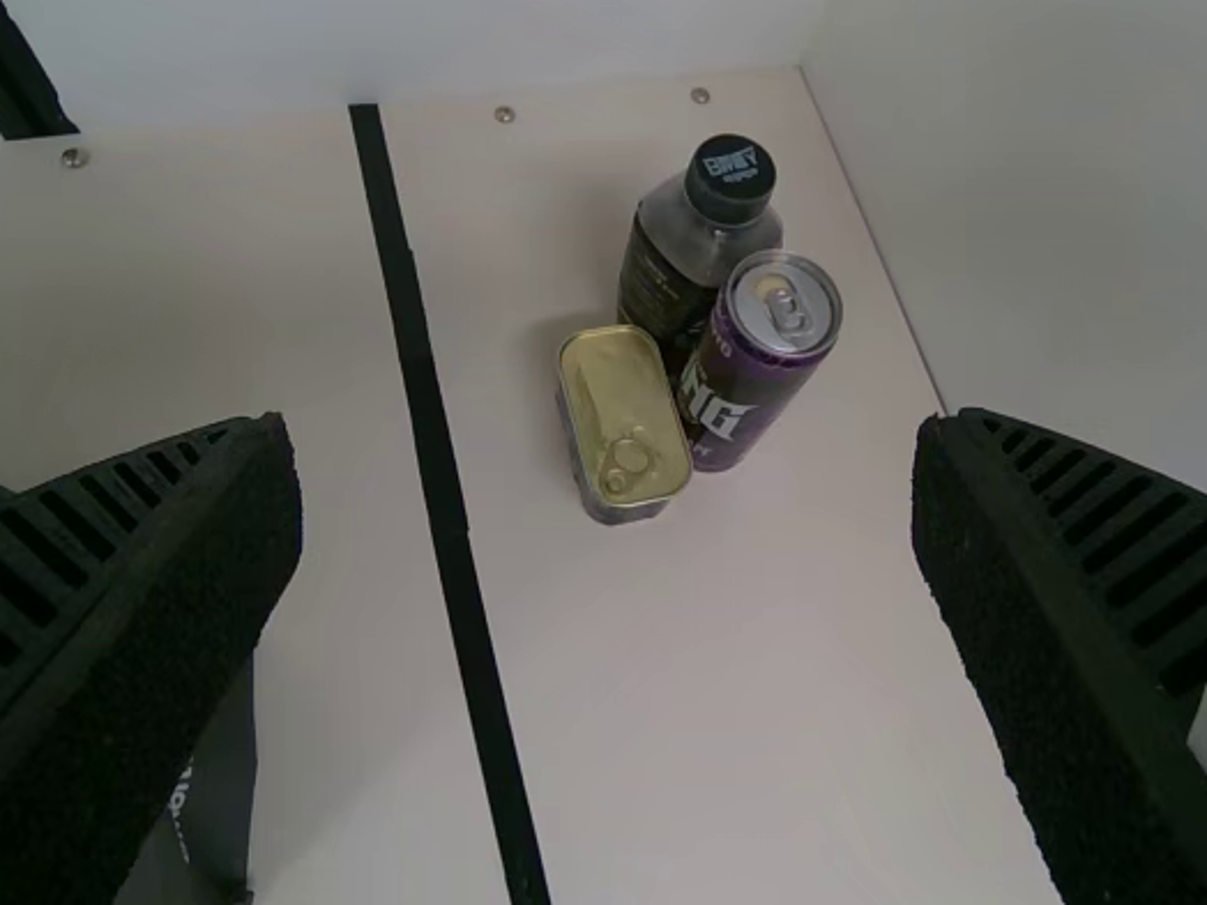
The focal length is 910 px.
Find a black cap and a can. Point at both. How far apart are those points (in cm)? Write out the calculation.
Black cap: at (729, 178), depth ≈ 40.9 cm
Can: at (779, 312), depth ≈ 40.1 cm
Difference in the image plane ≈ 6.5 cm
Depth difference = 40.9 − 40.1 = 0.8 cm
Distance = √(difference in the image plane² + depth difference²) = √(6.5² + 0.8²) = 6.5 cm
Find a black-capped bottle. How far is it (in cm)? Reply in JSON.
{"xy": [708, 217], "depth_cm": 42.0}
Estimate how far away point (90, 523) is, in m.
0.086
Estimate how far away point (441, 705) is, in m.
0.444
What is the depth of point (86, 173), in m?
0.527
